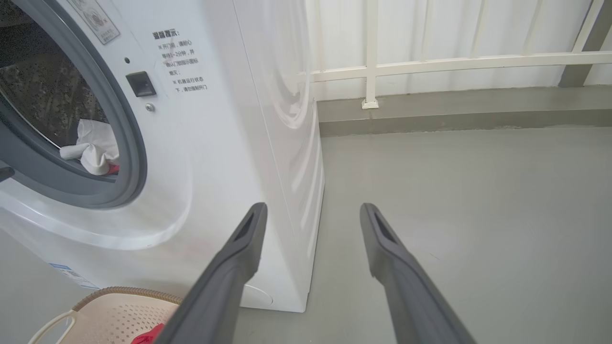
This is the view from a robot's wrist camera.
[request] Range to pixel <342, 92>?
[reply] ~46.6 inches
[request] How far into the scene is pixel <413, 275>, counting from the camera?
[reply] ~2.7 inches
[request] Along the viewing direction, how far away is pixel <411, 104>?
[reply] ~41.8 inches
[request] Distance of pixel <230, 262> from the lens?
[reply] ~2.9 inches
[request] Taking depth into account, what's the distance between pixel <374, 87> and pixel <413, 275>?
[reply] ~45.1 inches
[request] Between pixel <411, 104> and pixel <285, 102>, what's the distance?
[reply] ~36.6 inches
